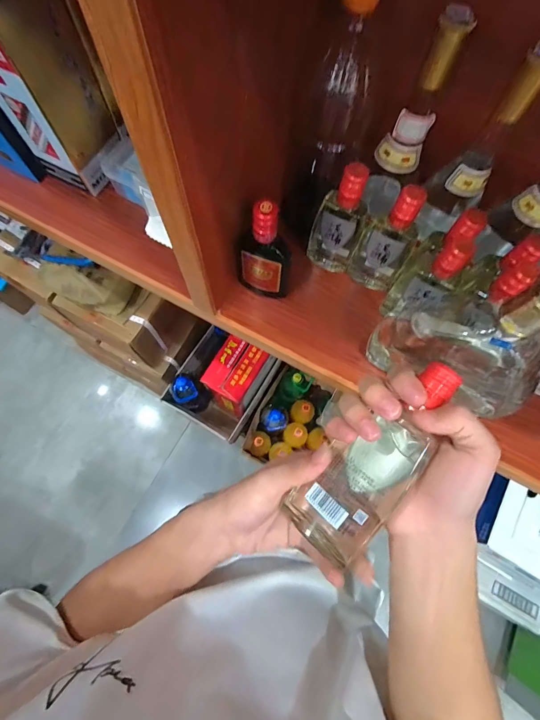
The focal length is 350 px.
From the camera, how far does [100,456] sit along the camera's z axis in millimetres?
1559

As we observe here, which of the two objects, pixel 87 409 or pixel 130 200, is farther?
pixel 87 409

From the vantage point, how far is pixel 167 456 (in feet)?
5.038

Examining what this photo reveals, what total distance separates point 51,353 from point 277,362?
118.2 centimetres

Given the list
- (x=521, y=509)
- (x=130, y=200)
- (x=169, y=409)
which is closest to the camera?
(x=130, y=200)

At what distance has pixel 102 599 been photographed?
32.8cm

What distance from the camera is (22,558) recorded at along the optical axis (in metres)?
1.442

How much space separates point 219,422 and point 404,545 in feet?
3.877

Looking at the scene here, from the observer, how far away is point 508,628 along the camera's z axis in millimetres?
1372

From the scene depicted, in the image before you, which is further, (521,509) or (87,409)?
(87,409)

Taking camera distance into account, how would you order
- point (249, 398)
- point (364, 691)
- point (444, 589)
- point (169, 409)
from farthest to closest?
point (169, 409), point (249, 398), point (364, 691), point (444, 589)

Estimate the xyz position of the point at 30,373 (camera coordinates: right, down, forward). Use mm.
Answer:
(-1175, 67, 1710)

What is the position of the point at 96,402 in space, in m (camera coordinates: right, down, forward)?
(-0.827, 0.203, 1.659)

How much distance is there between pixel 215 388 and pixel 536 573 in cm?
84.4

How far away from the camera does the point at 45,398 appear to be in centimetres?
169.5

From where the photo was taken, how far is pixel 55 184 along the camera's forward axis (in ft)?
1.909

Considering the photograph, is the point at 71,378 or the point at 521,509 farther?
the point at 71,378

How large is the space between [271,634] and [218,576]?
74 millimetres

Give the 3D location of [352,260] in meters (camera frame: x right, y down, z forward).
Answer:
(0.116, -0.139, 0.488)

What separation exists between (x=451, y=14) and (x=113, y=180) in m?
0.464

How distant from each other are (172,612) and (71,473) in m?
1.488

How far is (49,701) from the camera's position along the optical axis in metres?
0.210

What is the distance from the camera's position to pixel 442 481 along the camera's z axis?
9.46 inches
